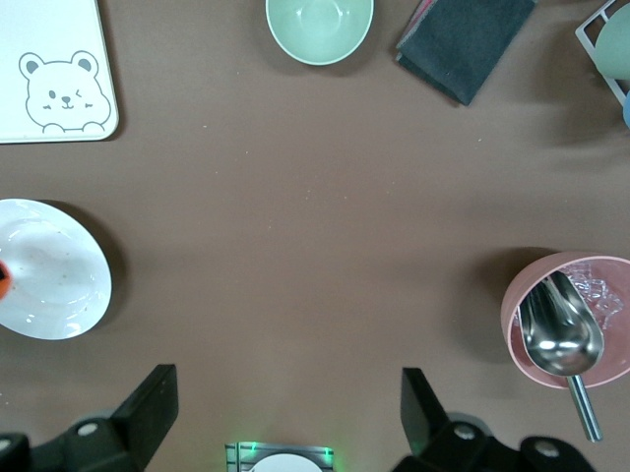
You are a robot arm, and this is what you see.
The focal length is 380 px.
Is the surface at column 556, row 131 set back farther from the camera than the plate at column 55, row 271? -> no
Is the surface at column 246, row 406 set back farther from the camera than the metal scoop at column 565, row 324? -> yes
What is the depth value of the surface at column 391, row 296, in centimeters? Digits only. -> 58.8
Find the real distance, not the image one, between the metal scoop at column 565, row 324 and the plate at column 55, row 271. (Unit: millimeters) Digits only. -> 754
